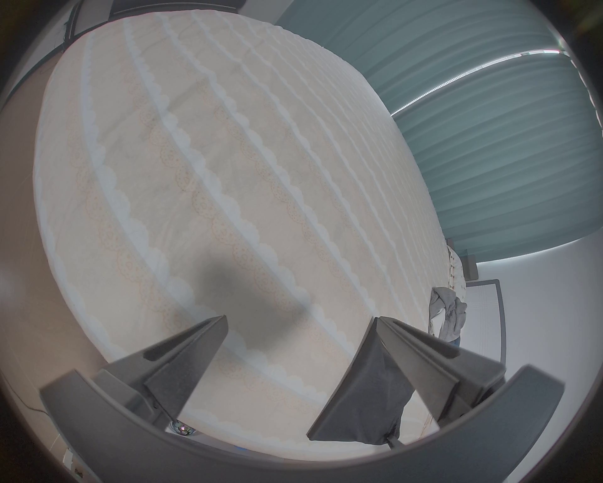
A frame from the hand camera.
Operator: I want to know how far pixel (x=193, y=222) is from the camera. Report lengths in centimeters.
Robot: 11.8 cm
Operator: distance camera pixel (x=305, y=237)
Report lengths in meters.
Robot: 0.186 m
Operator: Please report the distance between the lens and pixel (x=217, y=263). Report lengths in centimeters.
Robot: 12.5 cm
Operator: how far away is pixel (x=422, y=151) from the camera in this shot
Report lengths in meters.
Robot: 1.065 m
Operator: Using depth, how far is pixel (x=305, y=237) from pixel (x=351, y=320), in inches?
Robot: 5.2 in
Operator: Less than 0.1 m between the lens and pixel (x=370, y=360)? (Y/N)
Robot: N
